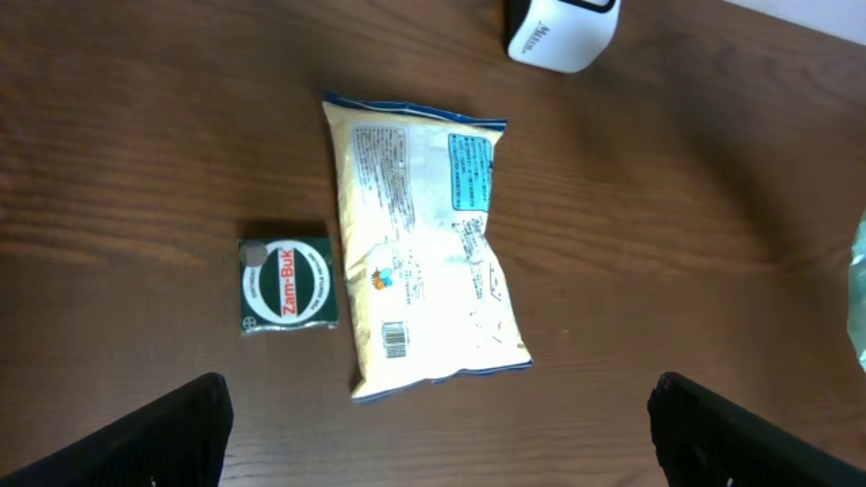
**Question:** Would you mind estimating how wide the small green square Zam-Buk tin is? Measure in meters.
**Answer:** 0.060

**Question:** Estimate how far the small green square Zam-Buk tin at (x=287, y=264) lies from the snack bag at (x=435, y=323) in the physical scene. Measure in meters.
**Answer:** 0.108

